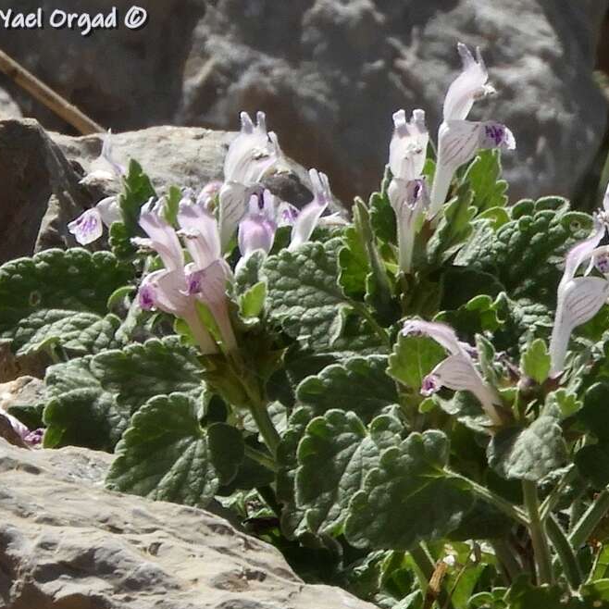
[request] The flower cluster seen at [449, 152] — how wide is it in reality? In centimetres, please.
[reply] about 2.0 centimetres
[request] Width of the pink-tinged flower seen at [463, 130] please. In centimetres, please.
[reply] about 1.3 centimetres
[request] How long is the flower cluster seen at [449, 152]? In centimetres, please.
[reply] about 3.6 centimetres
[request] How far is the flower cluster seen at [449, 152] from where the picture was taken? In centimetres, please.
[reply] about 38.0 centimetres
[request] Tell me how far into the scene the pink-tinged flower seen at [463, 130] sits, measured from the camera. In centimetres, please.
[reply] about 37.7 centimetres
